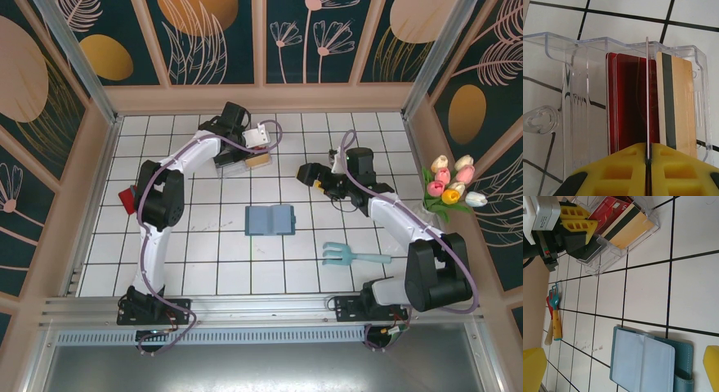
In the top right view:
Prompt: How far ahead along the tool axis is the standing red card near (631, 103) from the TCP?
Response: 2.8 centimeters in the pointing direction.

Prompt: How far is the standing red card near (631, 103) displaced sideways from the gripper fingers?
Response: Best guess: 1.1 centimeters to the left.

